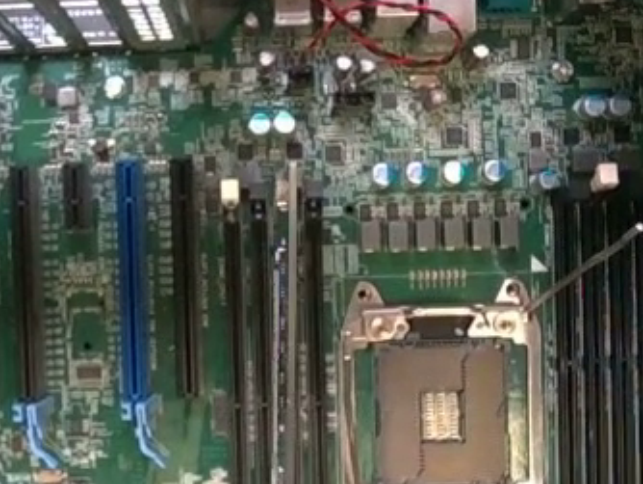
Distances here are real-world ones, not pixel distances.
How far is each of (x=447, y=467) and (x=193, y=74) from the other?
180 millimetres

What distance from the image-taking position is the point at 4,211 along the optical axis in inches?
11.12

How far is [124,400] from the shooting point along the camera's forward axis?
0.910 ft

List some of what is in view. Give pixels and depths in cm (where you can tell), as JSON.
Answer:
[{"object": "CPU socket", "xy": [441, 415], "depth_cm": 29.5}, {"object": "ram", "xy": [289, 367]}]

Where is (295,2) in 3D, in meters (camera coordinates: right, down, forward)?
(-0.010, -0.086, 0.279)

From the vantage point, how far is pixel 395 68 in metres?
0.299

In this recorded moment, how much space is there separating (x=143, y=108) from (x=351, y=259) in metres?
0.099

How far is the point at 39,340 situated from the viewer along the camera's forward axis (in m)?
0.278

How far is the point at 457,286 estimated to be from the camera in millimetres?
298

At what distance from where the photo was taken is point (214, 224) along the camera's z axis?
290 mm

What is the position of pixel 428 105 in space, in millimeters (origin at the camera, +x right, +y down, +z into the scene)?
(39, -51, 296)

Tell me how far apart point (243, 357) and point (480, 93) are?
5.33 inches

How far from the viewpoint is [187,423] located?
0.942 feet

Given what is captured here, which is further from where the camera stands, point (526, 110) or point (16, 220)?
point (526, 110)

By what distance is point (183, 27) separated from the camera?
0.882 feet

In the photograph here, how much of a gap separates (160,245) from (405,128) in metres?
0.104

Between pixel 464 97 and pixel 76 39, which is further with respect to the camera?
pixel 464 97
